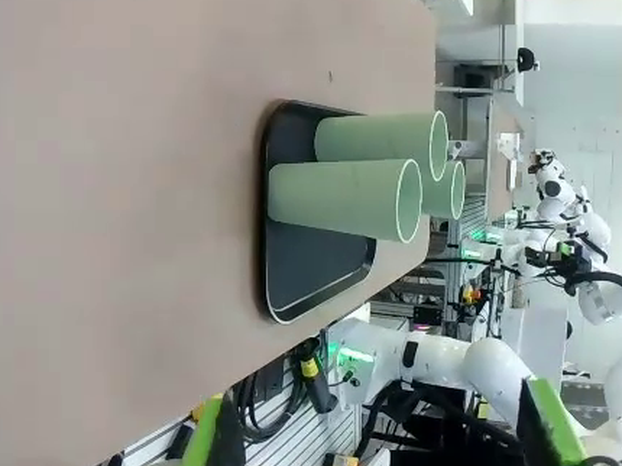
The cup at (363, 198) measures 3 in across.
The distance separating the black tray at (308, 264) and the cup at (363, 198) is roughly 8 in.
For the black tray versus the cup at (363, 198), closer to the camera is the cup.
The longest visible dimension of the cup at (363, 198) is 7 in.
